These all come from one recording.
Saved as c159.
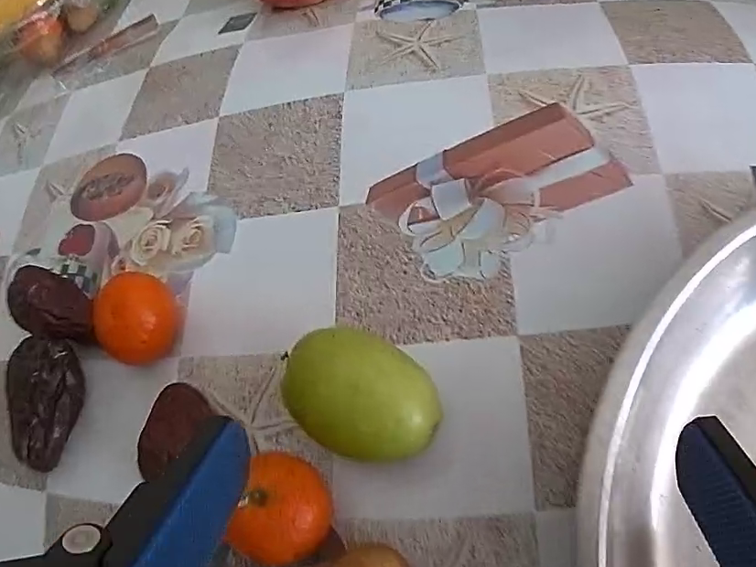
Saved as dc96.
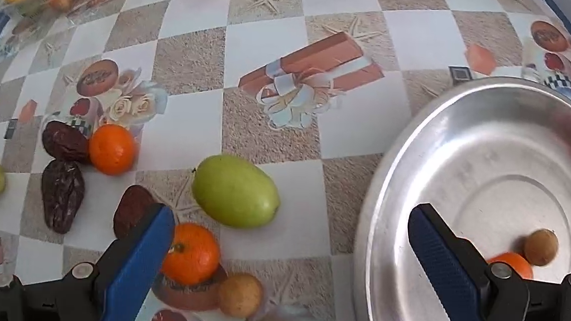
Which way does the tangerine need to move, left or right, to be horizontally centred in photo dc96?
right

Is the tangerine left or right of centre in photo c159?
left

